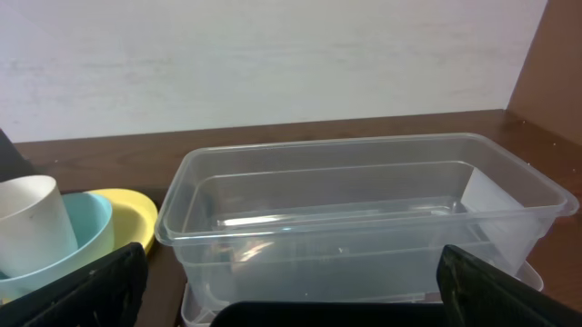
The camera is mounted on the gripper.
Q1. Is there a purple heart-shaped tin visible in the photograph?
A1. No, there is not.

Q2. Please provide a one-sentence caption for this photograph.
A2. An empty transparent container rests on a dark brown surface beside some colourful dishware.

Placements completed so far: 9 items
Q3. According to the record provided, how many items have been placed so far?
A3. 9 items

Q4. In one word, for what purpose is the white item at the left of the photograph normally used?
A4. Drinking

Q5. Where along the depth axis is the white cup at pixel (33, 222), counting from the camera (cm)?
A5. 25.3 cm

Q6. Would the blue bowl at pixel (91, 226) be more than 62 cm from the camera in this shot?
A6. no

